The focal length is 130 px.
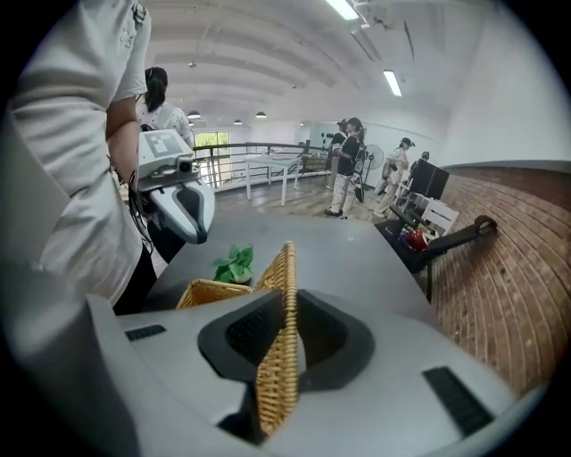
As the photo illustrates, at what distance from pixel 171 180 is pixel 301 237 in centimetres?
43.5

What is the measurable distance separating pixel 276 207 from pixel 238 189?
4.267 feet

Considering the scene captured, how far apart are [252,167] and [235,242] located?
11.587 feet

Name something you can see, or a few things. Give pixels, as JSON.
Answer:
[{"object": "weave", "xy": [281, 357]}]

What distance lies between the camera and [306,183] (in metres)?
3.897

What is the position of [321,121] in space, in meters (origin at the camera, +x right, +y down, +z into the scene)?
(1.133, -3.628, 3.999)

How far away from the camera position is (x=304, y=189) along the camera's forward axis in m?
3.400

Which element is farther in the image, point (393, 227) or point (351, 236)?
point (393, 227)

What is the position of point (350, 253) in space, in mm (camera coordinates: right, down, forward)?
(220, 106, 456)

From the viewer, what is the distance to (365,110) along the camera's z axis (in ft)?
10.710

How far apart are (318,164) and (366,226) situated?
447.6 centimetres

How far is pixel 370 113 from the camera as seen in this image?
323.4cm

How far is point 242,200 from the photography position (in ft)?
8.550

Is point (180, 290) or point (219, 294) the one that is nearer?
point (219, 294)

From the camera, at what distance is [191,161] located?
0.174m

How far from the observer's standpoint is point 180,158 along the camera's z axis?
0.159 m

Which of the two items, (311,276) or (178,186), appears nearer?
(178,186)

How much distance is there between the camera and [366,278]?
36.8cm
